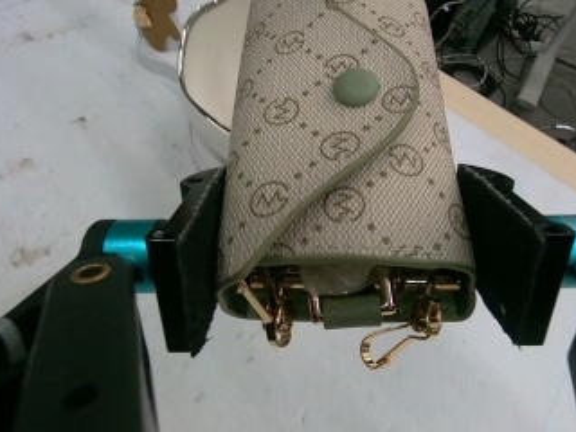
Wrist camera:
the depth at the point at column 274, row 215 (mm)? Around 89 millimetres.
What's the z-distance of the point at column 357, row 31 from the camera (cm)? Around 11.1 centimetres.
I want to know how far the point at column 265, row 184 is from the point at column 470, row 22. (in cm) Around 161.5 centimetres.
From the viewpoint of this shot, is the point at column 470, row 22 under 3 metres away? Yes.
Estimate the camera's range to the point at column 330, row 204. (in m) Around 0.089 metres.
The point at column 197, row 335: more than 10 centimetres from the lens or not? No.
